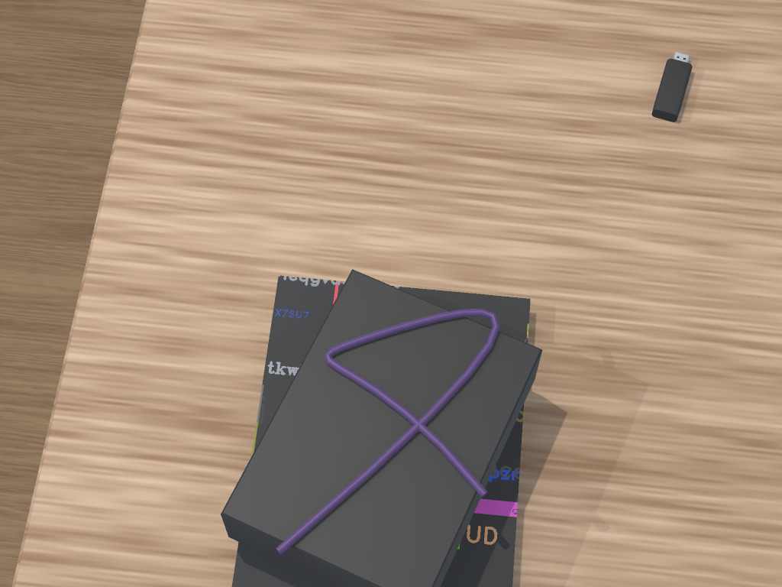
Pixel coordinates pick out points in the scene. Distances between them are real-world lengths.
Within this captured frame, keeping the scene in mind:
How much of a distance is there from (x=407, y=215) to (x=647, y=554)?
0.208 meters

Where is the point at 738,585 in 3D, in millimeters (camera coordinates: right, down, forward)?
(158, 132, 642)

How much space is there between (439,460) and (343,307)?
8.5 cm

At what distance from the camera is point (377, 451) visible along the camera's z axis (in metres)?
0.617

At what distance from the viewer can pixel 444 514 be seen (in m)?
0.605

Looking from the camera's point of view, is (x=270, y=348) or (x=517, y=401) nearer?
(x=517, y=401)

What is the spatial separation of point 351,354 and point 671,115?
23.2 centimetres

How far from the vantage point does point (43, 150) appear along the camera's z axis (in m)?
1.586

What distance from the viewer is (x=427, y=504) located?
0.606m

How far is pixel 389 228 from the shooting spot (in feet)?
2.363

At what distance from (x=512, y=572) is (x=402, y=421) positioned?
85 mm

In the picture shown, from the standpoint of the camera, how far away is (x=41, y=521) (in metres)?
0.652

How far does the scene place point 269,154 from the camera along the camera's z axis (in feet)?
2.424

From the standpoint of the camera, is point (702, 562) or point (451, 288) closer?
point (702, 562)

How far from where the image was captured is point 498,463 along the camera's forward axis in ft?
2.143

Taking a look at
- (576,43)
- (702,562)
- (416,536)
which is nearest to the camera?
(416,536)

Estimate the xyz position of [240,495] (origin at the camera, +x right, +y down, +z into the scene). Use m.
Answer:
(-0.065, 0.087, 0.608)
